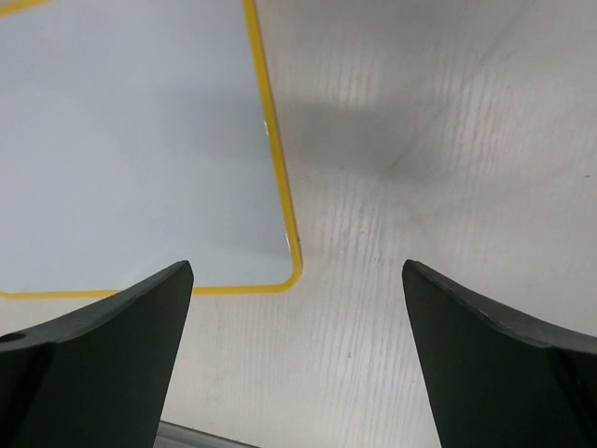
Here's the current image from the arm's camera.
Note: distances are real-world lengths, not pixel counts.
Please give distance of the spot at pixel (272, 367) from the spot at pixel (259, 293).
2.6 inches

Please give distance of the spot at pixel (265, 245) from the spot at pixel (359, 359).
4.2 inches

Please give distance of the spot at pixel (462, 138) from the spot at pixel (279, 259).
5.2 inches

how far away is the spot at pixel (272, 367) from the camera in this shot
11.1 inches

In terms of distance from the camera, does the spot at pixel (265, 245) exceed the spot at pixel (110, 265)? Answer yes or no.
No

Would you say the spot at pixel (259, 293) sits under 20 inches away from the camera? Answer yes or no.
Yes

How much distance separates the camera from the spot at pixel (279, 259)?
9.8 inches

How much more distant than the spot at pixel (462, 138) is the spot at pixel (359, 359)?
2.5 inches

